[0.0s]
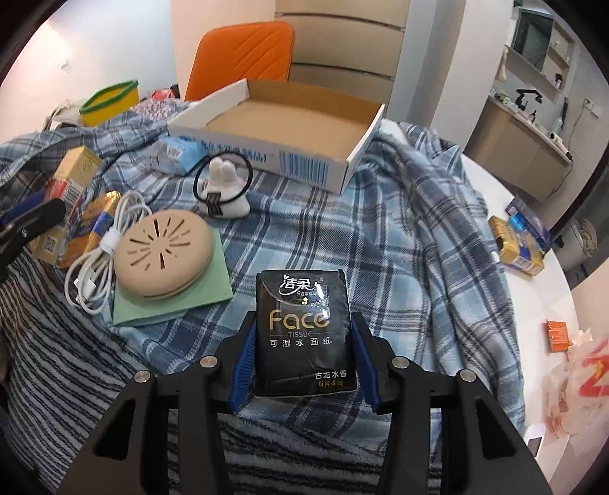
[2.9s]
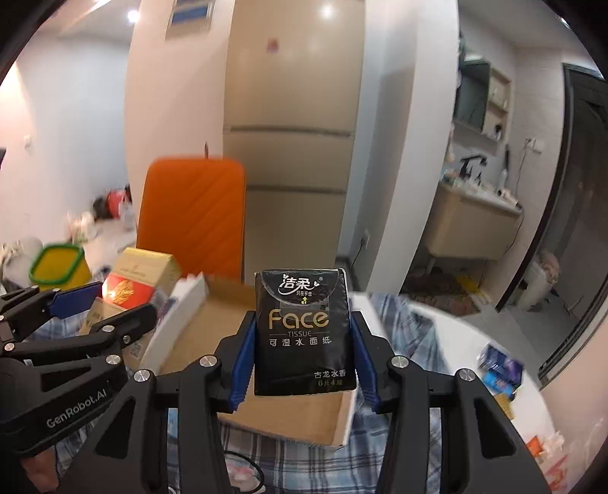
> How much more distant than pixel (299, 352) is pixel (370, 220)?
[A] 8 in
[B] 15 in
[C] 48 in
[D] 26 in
C
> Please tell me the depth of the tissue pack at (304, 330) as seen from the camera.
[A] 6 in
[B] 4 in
B
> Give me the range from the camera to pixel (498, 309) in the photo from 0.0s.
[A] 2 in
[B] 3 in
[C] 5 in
C
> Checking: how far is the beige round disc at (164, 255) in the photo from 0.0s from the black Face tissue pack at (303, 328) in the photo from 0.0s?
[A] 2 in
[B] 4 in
B
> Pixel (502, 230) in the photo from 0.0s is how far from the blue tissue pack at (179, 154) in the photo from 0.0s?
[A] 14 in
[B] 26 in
A
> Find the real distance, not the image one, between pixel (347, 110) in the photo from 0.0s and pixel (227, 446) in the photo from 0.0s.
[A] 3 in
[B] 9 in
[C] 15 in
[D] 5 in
C
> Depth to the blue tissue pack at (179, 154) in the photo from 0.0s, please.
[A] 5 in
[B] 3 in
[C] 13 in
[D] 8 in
D
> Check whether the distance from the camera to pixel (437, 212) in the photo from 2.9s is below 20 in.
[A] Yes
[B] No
B
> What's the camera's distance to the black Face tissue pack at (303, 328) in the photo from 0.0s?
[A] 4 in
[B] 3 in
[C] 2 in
A
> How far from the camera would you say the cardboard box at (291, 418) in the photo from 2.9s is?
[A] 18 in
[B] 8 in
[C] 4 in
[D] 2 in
B
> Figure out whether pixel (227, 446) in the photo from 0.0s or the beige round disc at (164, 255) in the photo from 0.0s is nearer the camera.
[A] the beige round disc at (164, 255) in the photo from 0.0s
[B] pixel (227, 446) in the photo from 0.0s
B
